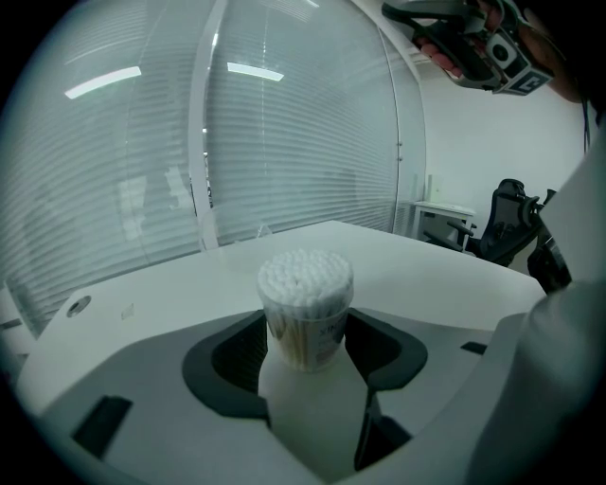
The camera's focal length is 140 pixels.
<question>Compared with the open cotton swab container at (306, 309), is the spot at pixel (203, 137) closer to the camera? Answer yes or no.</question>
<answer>No.</answer>
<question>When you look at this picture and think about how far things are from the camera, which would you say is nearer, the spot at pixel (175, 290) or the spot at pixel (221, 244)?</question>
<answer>spot at pixel (175, 290)</answer>
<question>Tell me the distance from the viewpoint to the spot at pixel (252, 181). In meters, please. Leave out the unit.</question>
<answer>0.336</answer>
